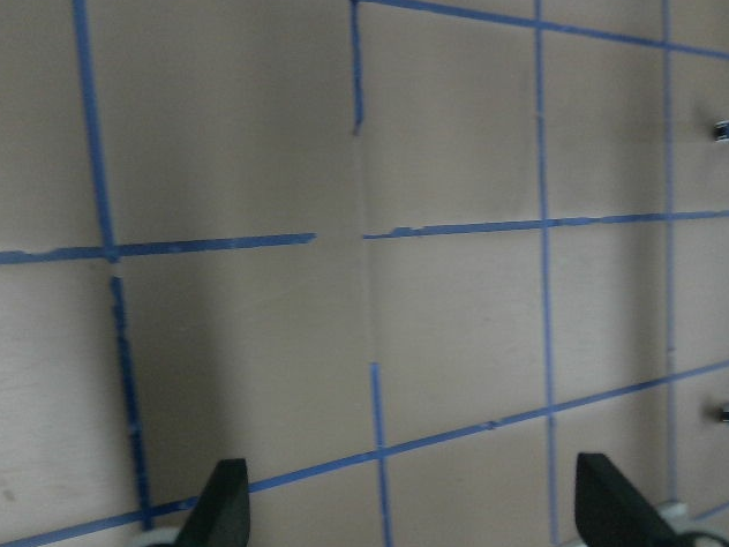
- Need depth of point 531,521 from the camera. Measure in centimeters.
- Depth: 69.9 centimeters.
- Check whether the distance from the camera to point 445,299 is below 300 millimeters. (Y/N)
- N
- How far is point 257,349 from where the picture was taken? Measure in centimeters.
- That's 52.1 centimeters.
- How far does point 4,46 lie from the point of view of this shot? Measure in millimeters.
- Point 4,46 sits about 412 millimeters away.
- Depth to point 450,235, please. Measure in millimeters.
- I'd say 607 millimeters.
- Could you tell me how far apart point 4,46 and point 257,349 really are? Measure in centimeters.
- 32.3 centimeters or so.
